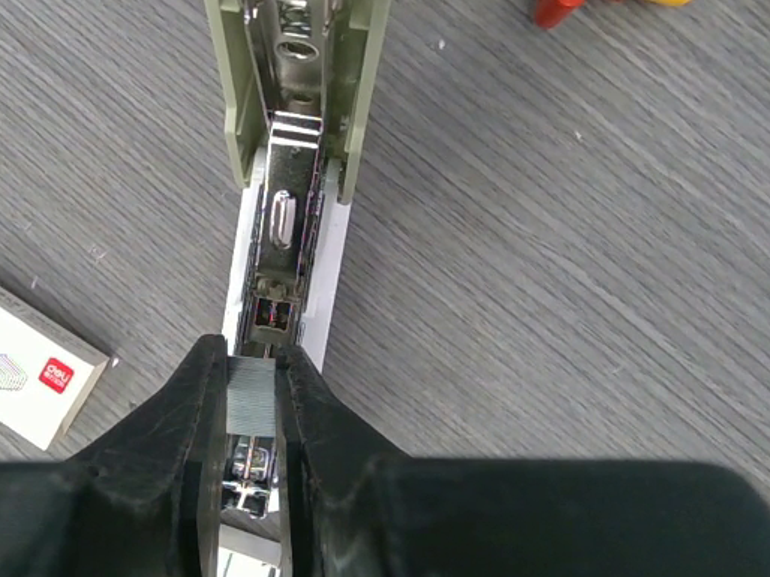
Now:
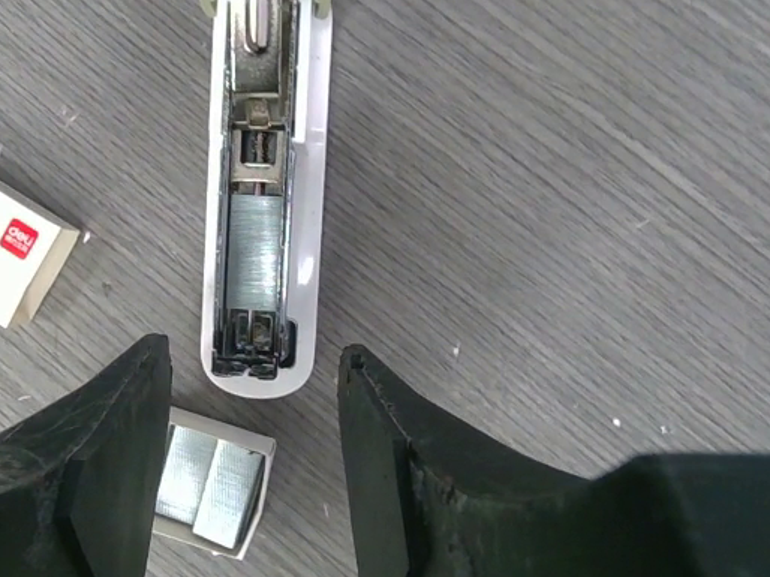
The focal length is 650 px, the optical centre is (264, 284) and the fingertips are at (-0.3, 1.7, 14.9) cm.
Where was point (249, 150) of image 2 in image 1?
[264, 315]
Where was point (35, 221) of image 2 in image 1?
[71, 360]
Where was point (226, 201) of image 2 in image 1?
[239, 360]
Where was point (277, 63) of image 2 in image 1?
[298, 253]
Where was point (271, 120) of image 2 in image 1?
[287, 295]
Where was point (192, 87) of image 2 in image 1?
[212, 232]
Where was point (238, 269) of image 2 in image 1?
[245, 410]
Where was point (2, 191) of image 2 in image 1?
[40, 330]
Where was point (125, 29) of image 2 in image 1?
[150, 176]
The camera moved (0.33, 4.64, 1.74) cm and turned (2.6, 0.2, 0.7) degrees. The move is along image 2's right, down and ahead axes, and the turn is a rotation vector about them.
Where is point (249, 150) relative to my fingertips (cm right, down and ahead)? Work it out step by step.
In image 1: (264, 315)
Lens distortion: small
Without the rotation = (264, 315) rotated by (-2.6, -0.2, -0.7) degrees = (262, 345)
Shift in y = 345 - 150 = 195 px
Pixels from centre = 345 - 284 = 61 px
Depth = (focal length * move down - pixels from centre * move ahead) / shift = (650 * 4.64 - 61 * 1.74) / 195 = (3016 - 106.14) / 195 = 2909.86 / 195 = 14.9 cm
Right of the camera = (x - centre x) * depth / focal length = (249 - 264) * 14.9 / 650 = -0.3 cm
Down from the camera = (y - centre y) * depth / focal length = (150 - 284) * 14.9 / 650 = -3.1 cm
From the fingertips = (right, down, depth) - fingertips = (-0.3, -3.1, 14.9) - (-0.3, 1.7, 14.9) = (0.0, -4.8, 0.0) cm
Is that point where the fingertips would close? no
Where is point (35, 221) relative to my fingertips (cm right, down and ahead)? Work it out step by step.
In image 1: (71, 360)
Lens distortion: small
Without the rotation = (71, 360) rotated by (-2.6, -0.2, -0.7) degrees = (68, 393)
Shift in y = 393 - 221 = 172 px
Pixels from centre = 393 - 284 = 109 px
Depth = (focal length * move down - pixels from centre * move ahead) / shift = (650 * 4.64 - 109 * 1.74) / 172 = (3016 - 189.66) / 172 = 2826.34 / 172 = 16.4 cm
Right of the camera = (x - centre x) * depth / focal length = (35 - 264) * 16.4 / 650 = -5.8 cm
Down from the camera = (y - centre y) * depth / focal length = (221 - 284) * 16.4 / 650 = -1.6 cm
From the fingertips = (right, down, depth) - fingertips = (-5.8, -1.6, 16.4) - (-0.3, 1.7, 14.9) = (-5.5, -3.3, 1.5) cm
Is that point where the fingertips would close? no
